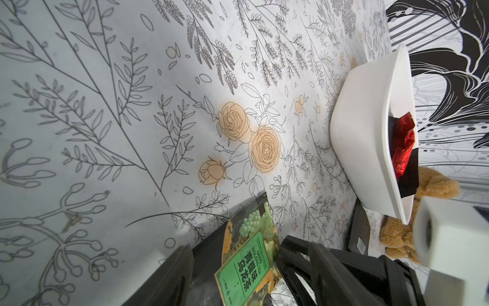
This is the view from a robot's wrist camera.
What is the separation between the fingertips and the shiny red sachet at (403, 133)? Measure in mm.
307 mm
